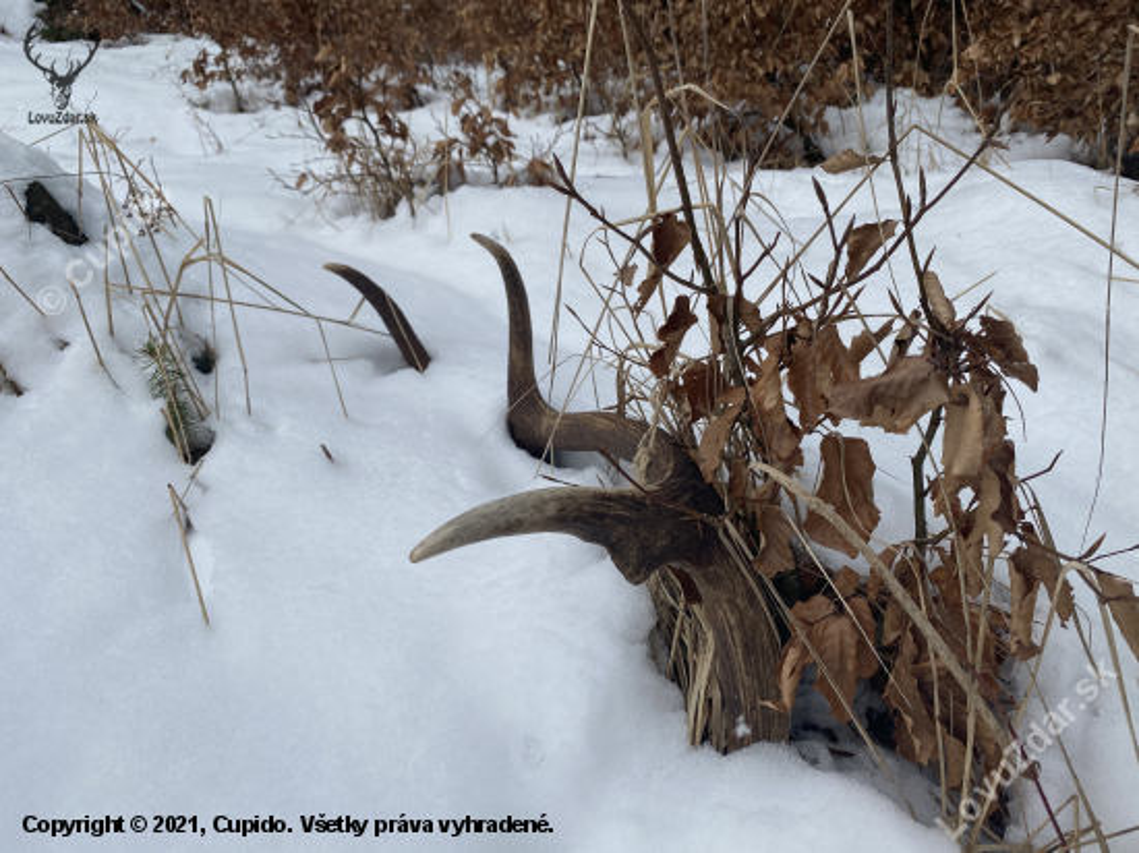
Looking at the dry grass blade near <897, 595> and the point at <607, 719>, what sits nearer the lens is the dry grass blade near <897, 595>.
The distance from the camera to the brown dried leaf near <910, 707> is 48.7 cm.
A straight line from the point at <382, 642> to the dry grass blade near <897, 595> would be 34.7 cm long.
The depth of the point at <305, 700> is 56.7 cm.
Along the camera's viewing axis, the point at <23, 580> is 60.2 cm out.
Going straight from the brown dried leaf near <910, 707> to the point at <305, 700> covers 37.7 cm.
